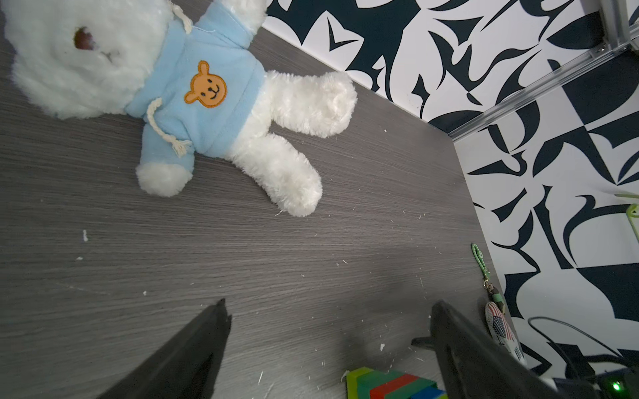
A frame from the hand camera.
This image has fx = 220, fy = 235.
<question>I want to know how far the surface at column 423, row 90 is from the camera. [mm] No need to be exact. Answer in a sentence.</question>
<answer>The surface at column 423, row 90 appears at a camera distance of 661 millimeters.</answer>
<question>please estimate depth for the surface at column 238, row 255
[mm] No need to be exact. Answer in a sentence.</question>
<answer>Looking through the camera, the surface at column 238, row 255 is about 259 millimeters away.</answer>
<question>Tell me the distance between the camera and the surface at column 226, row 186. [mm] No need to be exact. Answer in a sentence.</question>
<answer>The distance between the lens and the surface at column 226, row 186 is 278 millimeters.</answer>
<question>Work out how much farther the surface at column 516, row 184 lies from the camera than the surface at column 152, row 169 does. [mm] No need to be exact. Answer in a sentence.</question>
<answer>The surface at column 516, row 184 is more remote from the camera than the surface at column 152, row 169 by 492 millimeters.</answer>
